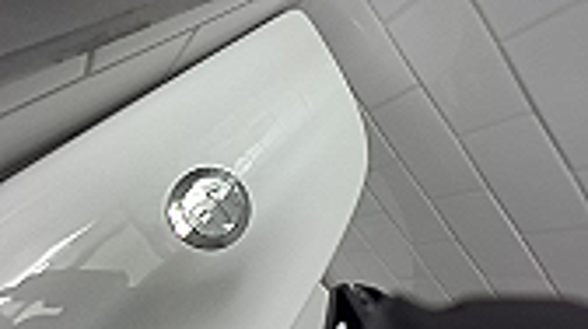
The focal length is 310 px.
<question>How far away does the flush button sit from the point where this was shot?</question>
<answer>8.7 inches.</answer>
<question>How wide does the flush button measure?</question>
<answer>2.3 inches.</answer>
